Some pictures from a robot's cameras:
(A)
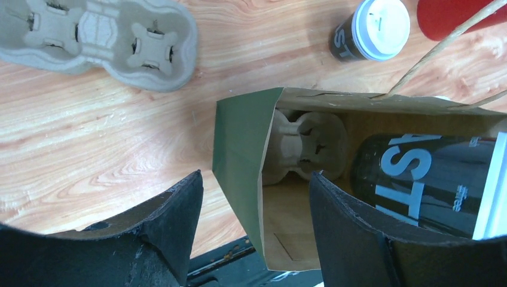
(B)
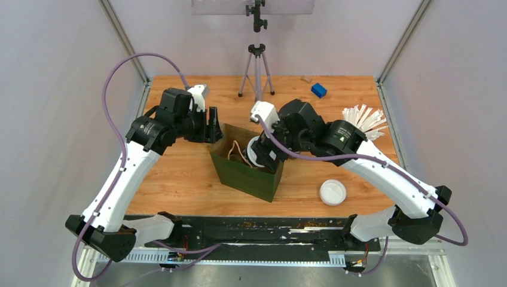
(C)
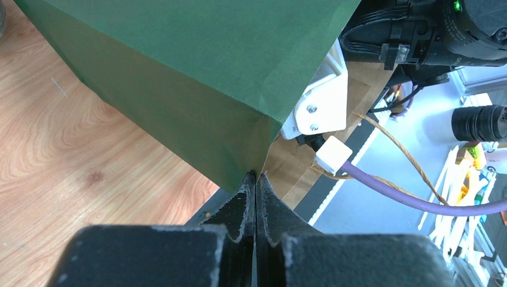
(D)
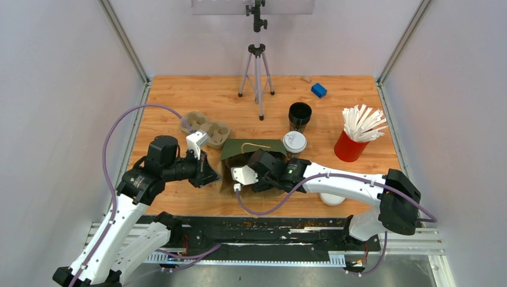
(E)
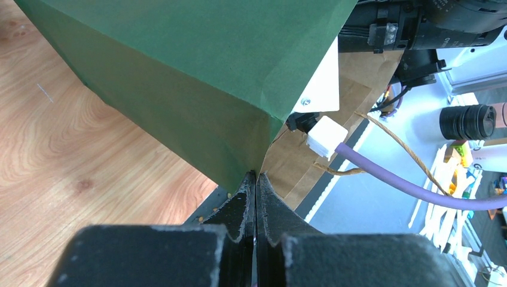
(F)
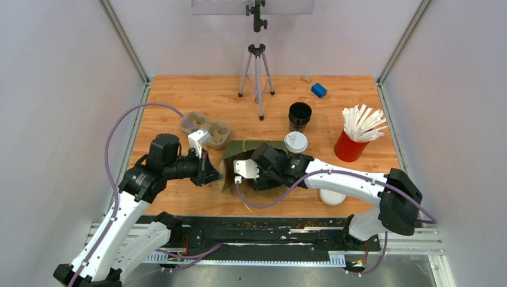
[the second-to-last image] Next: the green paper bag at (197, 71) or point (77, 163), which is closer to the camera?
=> green paper bag at (197, 71)
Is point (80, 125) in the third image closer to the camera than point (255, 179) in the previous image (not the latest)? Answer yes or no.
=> No
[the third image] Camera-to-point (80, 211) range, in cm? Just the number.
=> 28.0
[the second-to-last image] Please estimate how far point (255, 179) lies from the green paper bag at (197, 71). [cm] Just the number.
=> 5.7
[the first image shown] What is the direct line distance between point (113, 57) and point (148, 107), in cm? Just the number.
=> 9.1
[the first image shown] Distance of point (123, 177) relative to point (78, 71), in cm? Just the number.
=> 15.3
